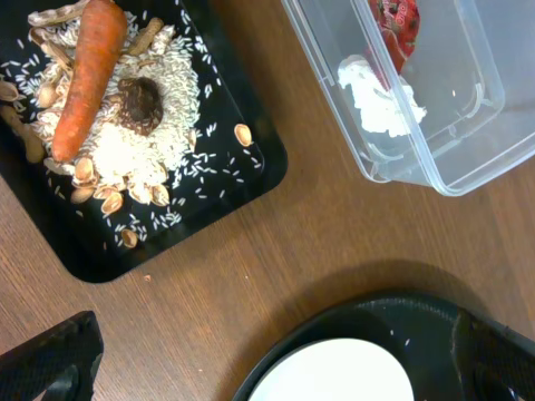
<question>Teleop check — nudging the hand 29in forward, would it still be short of the red wrapper at (396, 17)?</question>
<answer>Nope.</answer>
<question>How much left-right adjustment before the fingers are lined up with the red wrapper at (396, 17)?</question>
<answer>4.2in to the right.</answer>
<question>left/right + up/down from the tool axis to the carrot at (89, 72)</question>
<answer>5.4in to the left / 1.6in up.</answer>
<question>So is the black rectangular tray at (245, 177) left of the fingers, or right of them?</question>
<answer>Left.</answer>
<question>Determine if the end effector, advanced 5in along its pointing direction, would still be short of the carrot at (89, 72).</question>
<answer>Yep.</answer>
<question>How far forward of the tool tip is the black rectangular tray at (245, 177), along the tool axis?</question>
<answer>9.1in.</answer>
